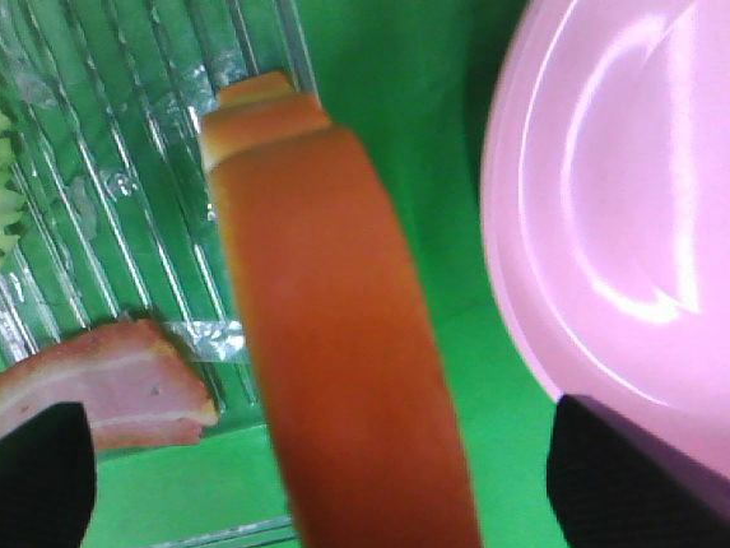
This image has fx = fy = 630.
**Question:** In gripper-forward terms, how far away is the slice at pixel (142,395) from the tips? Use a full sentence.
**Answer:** Ignoring sideways offset, the slice at pixel (142,395) is ahead of the fingertips along the gripper's pointing direction by 3.1 in.

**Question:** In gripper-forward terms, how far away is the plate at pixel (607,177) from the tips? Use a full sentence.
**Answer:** Ignoring sideways offset, the plate at pixel (607,177) is ahead of the fingertips along the gripper's pointing direction by 3.0 in.

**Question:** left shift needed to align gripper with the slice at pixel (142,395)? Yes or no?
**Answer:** yes

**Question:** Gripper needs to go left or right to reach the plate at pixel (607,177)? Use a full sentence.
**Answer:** In the photo, the plate at pixel (607,177) is found to the right of the gripper.

